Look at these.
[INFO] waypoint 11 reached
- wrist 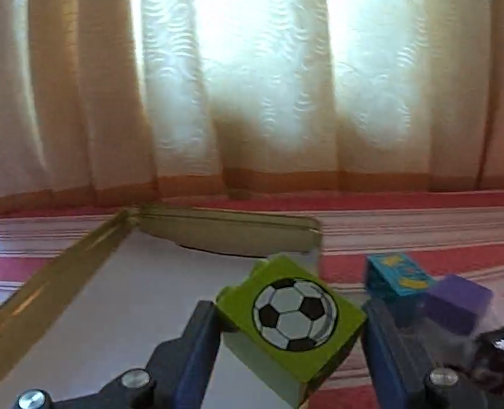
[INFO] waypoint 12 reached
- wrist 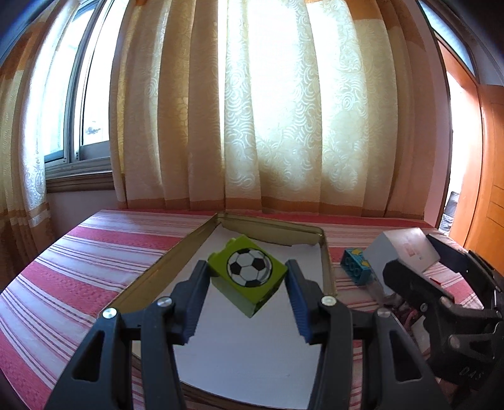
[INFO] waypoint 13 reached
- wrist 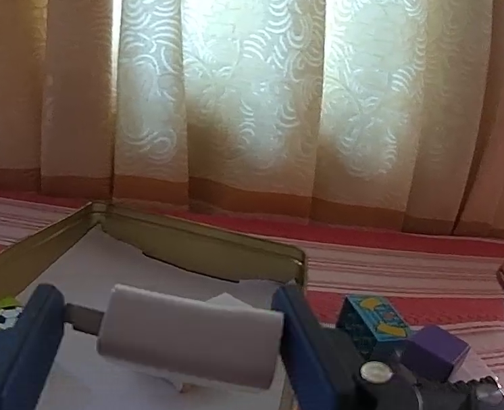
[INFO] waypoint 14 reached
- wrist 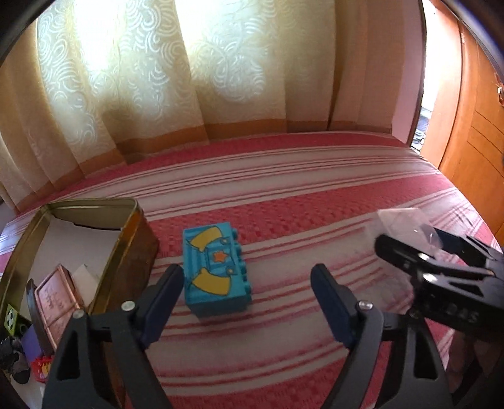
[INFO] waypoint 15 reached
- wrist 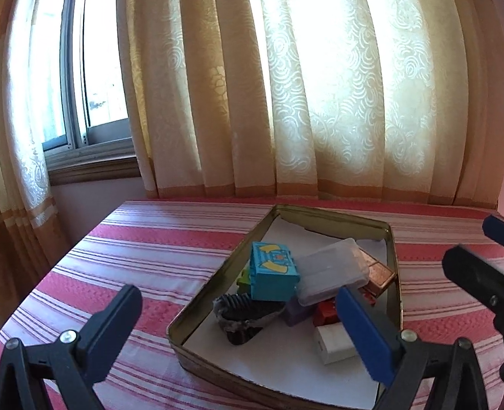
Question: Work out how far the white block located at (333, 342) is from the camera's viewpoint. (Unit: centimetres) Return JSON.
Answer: {"result_cm": 17.5}

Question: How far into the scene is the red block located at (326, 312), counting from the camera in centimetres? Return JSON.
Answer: {"result_cm": 20.0}

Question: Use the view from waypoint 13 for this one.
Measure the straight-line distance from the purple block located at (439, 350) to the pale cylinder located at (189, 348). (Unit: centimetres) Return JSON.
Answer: {"result_cm": 20.5}

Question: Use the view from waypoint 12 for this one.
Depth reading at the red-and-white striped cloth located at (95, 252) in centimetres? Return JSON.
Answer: {"result_cm": 27.1}

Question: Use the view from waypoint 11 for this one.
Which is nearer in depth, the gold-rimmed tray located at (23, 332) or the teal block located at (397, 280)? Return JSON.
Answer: {"result": "gold-rimmed tray"}

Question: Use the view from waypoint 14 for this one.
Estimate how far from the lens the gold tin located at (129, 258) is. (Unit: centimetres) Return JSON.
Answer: {"result_cm": 12.1}

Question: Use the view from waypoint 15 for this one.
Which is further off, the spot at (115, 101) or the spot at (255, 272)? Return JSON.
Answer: {"result": "spot at (115, 101)"}

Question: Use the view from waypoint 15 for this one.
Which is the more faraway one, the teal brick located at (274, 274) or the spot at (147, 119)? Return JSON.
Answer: {"result": "spot at (147, 119)"}

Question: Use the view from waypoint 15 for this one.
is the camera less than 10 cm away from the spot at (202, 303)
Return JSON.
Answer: {"result": false}

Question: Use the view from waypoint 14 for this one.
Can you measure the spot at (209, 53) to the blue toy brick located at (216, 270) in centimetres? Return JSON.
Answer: {"result_cm": 30.3}

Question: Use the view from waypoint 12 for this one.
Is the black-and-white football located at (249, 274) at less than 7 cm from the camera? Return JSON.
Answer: {"result": false}

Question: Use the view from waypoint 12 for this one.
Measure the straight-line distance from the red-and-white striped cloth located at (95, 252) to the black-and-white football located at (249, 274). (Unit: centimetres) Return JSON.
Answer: {"result_cm": 32.9}

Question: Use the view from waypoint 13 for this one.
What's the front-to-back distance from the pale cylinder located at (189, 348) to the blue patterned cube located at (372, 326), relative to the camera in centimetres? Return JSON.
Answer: {"result_cm": 18.4}

